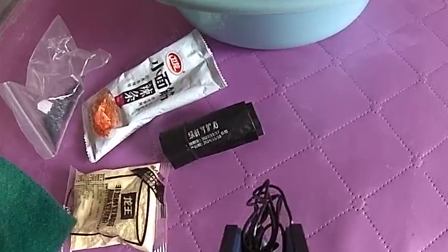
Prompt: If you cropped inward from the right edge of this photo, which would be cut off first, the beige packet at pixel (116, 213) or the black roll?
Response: the black roll

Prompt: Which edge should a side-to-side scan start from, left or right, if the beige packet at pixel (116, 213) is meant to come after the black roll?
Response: right

